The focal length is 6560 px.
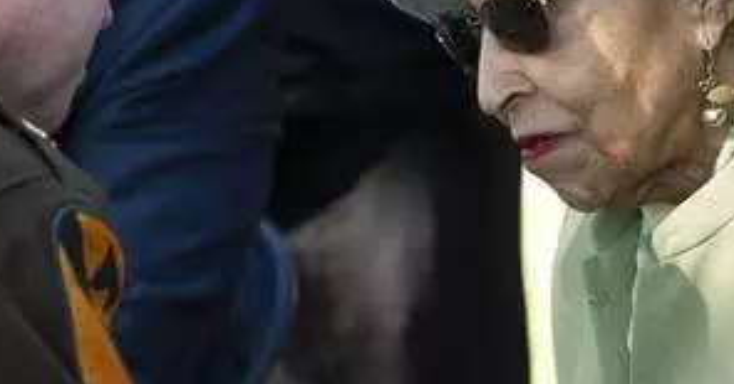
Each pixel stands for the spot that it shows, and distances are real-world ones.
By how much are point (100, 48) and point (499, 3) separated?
1815 millimetres

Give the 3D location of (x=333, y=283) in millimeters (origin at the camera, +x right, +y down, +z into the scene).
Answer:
(-51, 140, 10015)

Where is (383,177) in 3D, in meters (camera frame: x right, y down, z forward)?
(0.02, -0.02, 9.96)

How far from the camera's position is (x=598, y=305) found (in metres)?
7.19

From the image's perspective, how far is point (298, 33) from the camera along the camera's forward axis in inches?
383

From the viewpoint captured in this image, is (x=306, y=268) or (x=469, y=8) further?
(x=306, y=268)

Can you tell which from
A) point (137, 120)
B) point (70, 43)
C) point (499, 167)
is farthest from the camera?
point (499, 167)

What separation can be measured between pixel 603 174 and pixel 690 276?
8.4 inches

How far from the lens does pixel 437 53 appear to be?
9.78 meters

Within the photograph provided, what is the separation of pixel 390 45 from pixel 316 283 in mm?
466

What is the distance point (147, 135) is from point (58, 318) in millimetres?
3680

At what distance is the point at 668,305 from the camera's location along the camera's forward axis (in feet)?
22.3

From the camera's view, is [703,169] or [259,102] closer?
[703,169]

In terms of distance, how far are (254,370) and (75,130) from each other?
75 cm

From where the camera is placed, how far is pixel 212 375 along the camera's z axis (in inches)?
360

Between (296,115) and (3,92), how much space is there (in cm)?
411

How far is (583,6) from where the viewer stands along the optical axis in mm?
6796

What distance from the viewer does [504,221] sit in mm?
10273

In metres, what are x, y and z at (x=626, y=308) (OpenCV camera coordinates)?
(0.28, 0.13, 7.12)

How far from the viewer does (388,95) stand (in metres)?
9.85

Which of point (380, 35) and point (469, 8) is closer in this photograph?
point (469, 8)

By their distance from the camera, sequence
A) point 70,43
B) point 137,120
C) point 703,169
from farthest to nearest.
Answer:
point 137,120
point 703,169
point 70,43

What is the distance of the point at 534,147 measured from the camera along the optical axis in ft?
22.8
